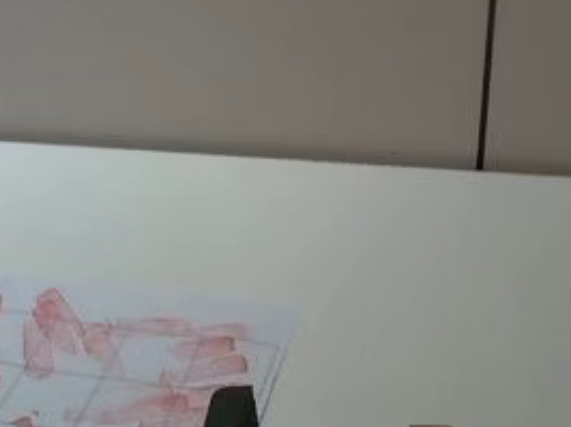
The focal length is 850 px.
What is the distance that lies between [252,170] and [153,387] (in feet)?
0.60

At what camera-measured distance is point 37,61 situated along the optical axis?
0.56 meters

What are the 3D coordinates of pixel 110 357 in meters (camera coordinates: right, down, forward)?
(-0.084, 0.070, 0.434)

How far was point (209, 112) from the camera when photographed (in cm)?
56.1

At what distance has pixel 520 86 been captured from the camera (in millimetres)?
507

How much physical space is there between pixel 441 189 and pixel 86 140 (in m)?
0.24

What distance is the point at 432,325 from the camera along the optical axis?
43.6 cm

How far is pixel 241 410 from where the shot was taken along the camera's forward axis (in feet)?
0.56

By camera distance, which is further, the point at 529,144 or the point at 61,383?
the point at 529,144

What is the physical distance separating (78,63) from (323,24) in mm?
161

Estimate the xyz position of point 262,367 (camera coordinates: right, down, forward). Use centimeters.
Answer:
(-1.0, 7.5, 42.2)

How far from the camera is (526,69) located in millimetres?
501

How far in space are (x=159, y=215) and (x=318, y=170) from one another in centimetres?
10.5

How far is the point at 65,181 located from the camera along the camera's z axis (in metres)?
0.56

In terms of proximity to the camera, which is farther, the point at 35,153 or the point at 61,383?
the point at 35,153

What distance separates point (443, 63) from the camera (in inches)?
20.08

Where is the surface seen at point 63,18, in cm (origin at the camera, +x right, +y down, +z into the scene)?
(-13.5, -12.2, 54.5)

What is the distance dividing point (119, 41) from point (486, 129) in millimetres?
238

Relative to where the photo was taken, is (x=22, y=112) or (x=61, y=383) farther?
(x=22, y=112)

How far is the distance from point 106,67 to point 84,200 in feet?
0.29

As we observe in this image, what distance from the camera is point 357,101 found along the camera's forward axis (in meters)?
0.54
